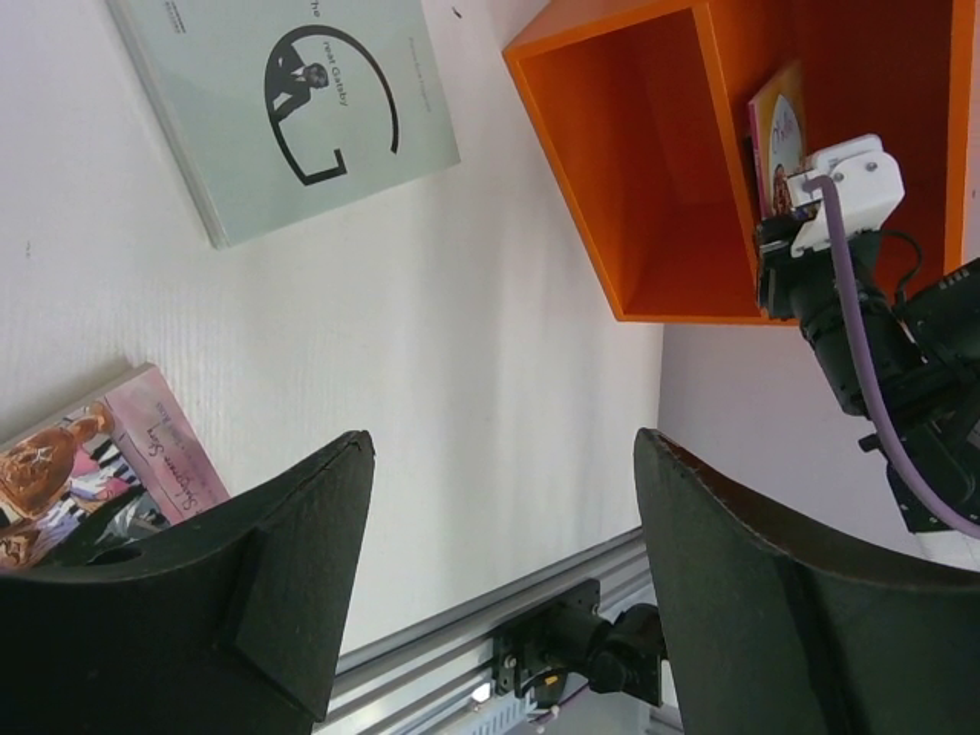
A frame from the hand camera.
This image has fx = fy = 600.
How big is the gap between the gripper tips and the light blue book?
31.6 cm
